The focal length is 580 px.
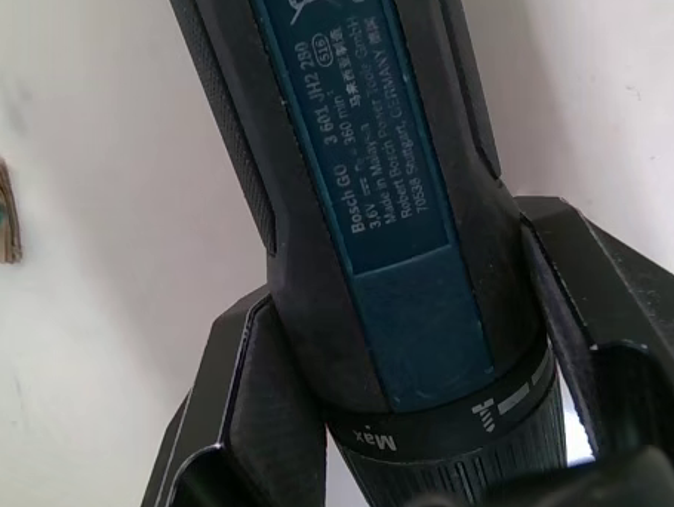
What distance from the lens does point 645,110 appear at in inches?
3.65

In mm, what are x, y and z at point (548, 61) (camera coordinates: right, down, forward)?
(35, -32, 94)

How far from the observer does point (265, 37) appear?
0.202ft

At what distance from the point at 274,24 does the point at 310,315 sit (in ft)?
0.116

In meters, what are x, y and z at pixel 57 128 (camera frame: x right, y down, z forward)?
(-0.060, -0.027, 0.126)

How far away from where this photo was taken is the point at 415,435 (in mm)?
79

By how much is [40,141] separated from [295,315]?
0.086 meters

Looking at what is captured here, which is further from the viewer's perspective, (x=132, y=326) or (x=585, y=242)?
(x=132, y=326)

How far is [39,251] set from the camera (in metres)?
0.145

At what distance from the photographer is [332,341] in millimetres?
76

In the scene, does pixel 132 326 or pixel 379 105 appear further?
pixel 132 326

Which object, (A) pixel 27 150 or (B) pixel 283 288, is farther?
(A) pixel 27 150

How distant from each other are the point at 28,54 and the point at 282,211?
3.31 inches

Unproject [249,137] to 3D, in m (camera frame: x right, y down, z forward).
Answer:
(-0.010, -0.013, 0.067)

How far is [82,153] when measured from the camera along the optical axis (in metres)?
0.128

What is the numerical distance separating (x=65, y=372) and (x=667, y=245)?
14.8 cm

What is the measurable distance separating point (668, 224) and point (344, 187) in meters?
0.066

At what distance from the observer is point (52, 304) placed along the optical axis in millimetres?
151

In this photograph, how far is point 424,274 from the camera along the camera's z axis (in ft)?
0.231

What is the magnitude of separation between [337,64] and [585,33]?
52mm

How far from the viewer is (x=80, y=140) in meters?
0.126
